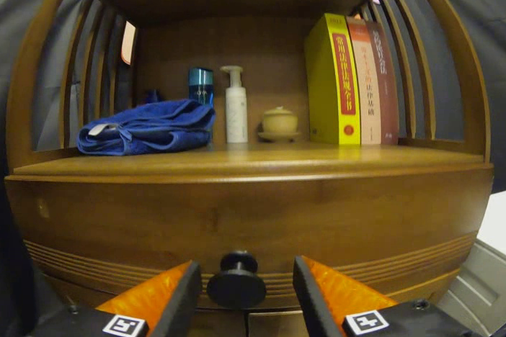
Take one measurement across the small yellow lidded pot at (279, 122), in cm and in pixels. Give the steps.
Physical size ≈ 7.6 cm
Edge pixels: (259, 124), (298, 124)
Apparent size = 298 − 259 = 39 px
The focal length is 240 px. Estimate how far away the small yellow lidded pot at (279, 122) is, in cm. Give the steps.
Distance = focal length × physical size ÷ apparent size = 240 × 7.6 ÷ 39 = 46.8 cm
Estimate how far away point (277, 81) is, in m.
0.527
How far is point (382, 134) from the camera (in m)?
0.355
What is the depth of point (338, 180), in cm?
15.9
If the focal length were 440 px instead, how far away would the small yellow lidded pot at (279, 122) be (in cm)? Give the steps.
Distance = focal length × physical size ÷ apparent size = 440 × 7.6 ÷ 39 = 85.7 cm
